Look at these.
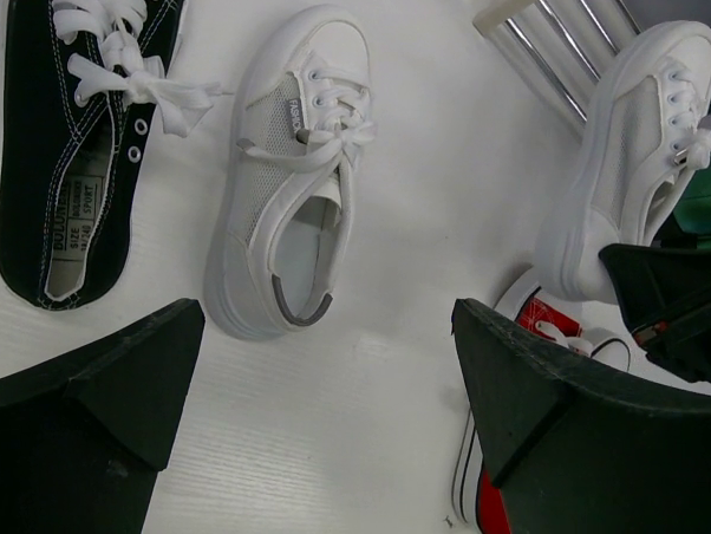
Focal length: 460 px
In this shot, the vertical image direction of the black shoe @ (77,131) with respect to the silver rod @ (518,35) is down.
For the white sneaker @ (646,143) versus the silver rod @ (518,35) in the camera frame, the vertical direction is down.
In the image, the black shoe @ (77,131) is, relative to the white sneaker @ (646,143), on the left.
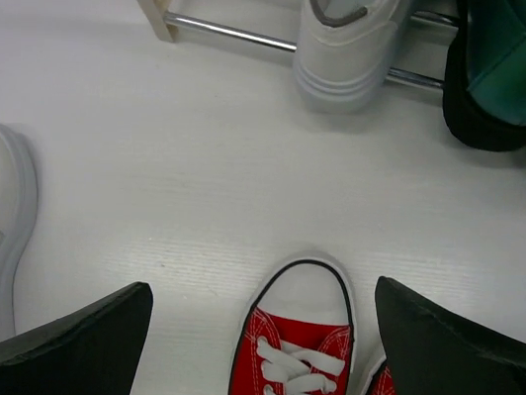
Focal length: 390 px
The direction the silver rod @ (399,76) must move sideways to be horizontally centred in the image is left.
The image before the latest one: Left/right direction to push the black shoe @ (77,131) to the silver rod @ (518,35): right.
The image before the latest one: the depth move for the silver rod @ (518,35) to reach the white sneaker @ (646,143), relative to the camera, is closer
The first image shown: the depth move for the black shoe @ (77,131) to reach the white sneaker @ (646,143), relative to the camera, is farther
